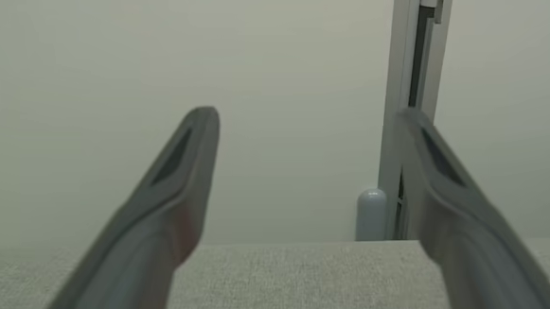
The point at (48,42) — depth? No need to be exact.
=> 54 cm
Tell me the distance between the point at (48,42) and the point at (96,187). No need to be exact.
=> 19 cm
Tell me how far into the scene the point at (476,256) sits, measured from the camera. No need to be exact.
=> 7 cm
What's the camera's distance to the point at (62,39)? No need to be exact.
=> 54 cm
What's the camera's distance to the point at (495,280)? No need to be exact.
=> 7 cm
